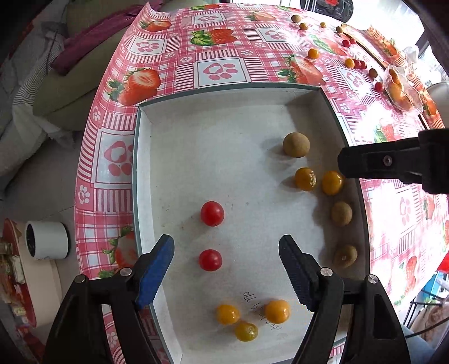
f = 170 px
Width-wise, the red cherry tomato seen at (x=209, y=259) comes in at 0.020 m.
The distance from the camera to the yellow tomato seen at (x=276, y=310) is 0.124 m.
Between the red cherry tomato seen at (x=209, y=259) and the white tray, the one that comes first in depth is the red cherry tomato.
